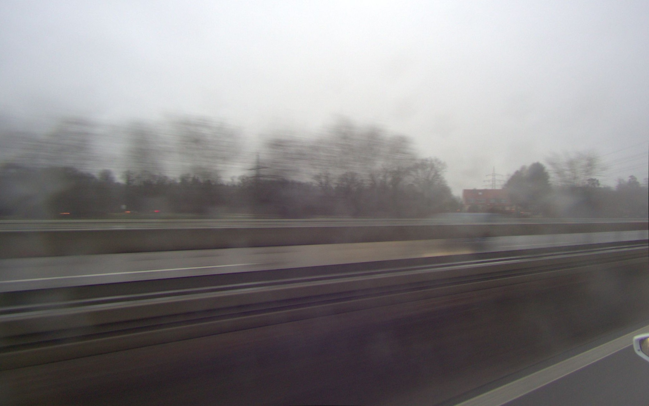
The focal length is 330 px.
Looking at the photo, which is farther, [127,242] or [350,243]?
[350,243]

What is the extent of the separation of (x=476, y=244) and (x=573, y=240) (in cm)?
274

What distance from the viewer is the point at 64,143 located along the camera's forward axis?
55.8ft

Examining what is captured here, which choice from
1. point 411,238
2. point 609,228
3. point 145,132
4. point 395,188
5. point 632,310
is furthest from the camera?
point 395,188

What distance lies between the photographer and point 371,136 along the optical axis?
25109mm

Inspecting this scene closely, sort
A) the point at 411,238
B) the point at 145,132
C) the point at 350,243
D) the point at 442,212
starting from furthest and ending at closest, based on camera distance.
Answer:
1. the point at 442,212
2. the point at 145,132
3. the point at 411,238
4. the point at 350,243

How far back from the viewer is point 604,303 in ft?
16.6

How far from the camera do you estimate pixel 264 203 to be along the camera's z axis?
834 inches

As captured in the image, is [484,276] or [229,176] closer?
[484,276]

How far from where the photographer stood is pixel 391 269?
13.6ft

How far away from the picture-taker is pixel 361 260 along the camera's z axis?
4.43 meters

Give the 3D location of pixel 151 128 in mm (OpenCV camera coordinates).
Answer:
(-10217, -4285, 19386)

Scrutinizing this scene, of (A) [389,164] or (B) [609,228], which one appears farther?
(A) [389,164]

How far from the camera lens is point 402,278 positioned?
365 cm

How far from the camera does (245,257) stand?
10.2 ft

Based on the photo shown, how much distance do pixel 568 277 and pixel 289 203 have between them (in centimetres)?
1729

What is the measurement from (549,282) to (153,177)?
18811mm

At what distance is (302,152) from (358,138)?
622cm

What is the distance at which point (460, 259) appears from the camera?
516 cm

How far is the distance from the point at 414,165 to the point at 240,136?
13744 millimetres

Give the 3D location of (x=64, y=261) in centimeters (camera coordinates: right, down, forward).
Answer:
(-181, 37, 230)

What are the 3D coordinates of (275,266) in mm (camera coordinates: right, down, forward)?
(-559, 639, 3625)

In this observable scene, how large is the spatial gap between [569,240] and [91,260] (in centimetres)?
740
